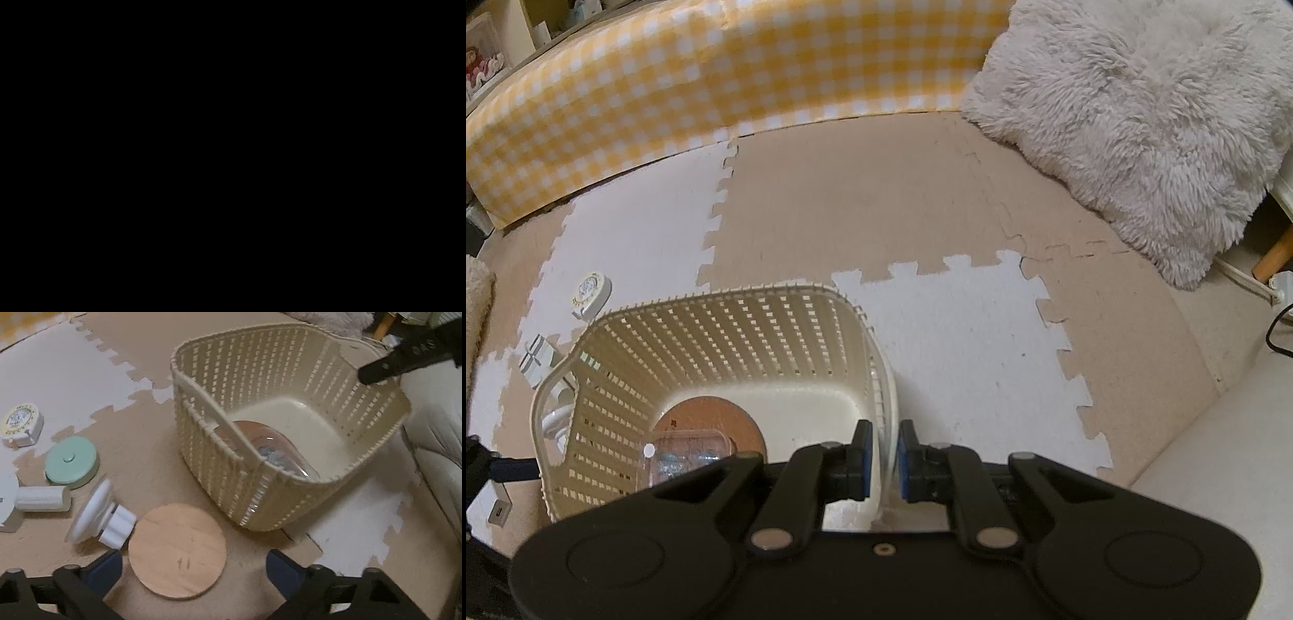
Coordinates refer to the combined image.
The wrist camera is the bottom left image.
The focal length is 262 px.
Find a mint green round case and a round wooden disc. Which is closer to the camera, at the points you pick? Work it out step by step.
Mint green round case: at (72, 462), depth ≈ 20.1 cm
Round wooden disc: at (177, 550), depth ≈ 17.0 cm
Depths: 17.0 < 20.1
Answer: round wooden disc
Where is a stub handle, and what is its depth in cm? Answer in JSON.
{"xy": [10, 501], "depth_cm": 17.2}
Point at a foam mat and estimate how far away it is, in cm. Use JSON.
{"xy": [132, 433], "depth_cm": 23.7}
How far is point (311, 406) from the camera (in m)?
0.27
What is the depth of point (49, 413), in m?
0.24
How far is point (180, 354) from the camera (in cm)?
15.7
